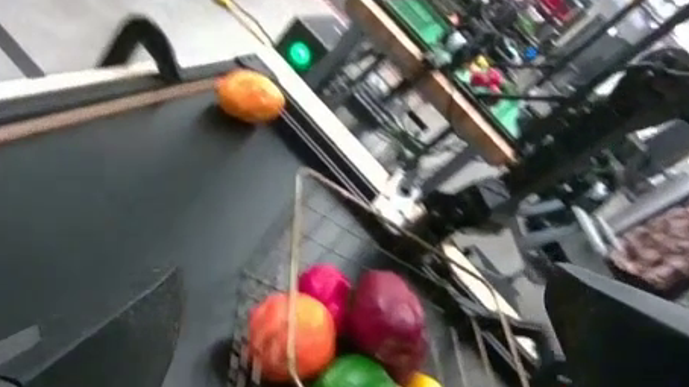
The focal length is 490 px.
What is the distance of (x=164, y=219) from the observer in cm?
46.5

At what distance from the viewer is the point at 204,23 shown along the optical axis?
105.83 inches

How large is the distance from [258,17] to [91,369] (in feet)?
11.14

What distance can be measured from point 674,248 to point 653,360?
4.26 metres

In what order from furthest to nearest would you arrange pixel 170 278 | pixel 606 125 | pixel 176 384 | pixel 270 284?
pixel 606 125 → pixel 270 284 → pixel 176 384 → pixel 170 278

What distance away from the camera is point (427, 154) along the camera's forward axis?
286.2 centimetres

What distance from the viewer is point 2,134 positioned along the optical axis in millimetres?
398

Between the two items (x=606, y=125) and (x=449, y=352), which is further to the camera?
(x=449, y=352)

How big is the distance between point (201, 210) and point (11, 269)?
193 millimetres

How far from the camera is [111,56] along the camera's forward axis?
0.60 meters

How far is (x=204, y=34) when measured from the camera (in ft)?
8.58

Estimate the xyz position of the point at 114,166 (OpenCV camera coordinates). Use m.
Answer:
(-0.221, -0.026, 0.463)

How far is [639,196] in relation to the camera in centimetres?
420.7

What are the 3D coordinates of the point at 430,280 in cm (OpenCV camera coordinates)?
(12.4, 12.7, 72.3)

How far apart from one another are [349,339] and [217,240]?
6.56 inches

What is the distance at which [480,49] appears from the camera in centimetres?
159.7

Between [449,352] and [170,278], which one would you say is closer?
[170,278]

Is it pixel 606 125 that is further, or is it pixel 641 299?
pixel 606 125

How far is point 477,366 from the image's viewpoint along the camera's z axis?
0.67m

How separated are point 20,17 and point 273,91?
5.340 ft

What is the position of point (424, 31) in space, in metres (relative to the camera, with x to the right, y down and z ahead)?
(0.298, -0.612, 1.877)

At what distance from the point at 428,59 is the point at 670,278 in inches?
114.66

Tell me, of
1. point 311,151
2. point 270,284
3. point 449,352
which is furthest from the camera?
point 311,151
